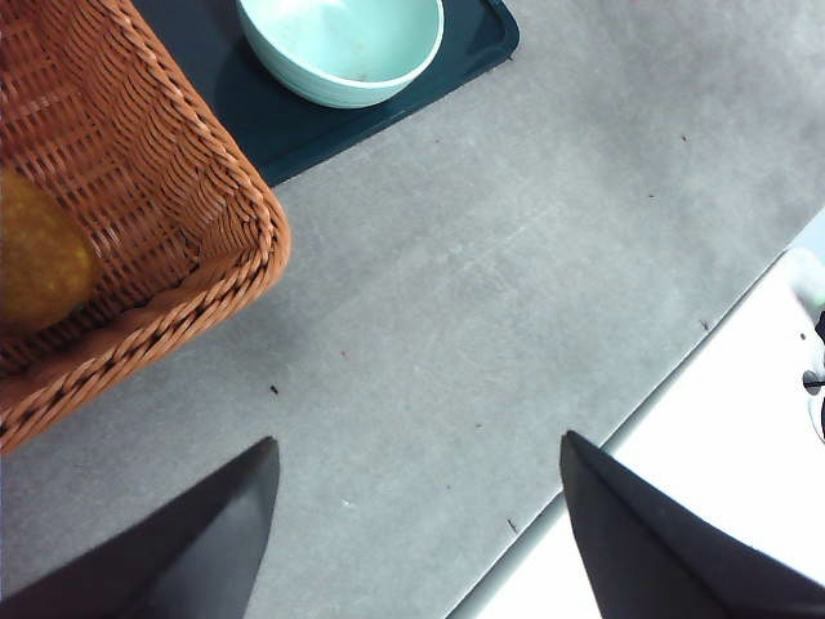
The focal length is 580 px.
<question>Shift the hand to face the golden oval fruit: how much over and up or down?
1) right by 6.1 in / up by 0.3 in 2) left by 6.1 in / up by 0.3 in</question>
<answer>2)</answer>
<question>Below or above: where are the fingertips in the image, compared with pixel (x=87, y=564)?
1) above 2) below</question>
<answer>1)</answer>
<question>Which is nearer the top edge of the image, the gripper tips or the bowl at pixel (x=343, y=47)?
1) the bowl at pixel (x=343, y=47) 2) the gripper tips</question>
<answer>1)</answer>
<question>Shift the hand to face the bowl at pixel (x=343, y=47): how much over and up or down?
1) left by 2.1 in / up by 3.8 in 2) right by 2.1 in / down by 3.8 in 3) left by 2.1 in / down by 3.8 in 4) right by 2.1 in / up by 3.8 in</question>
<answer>1)</answer>
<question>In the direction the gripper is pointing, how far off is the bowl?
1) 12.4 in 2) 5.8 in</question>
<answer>1)</answer>
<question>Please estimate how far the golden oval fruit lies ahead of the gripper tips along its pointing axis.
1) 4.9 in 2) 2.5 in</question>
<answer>1)</answer>
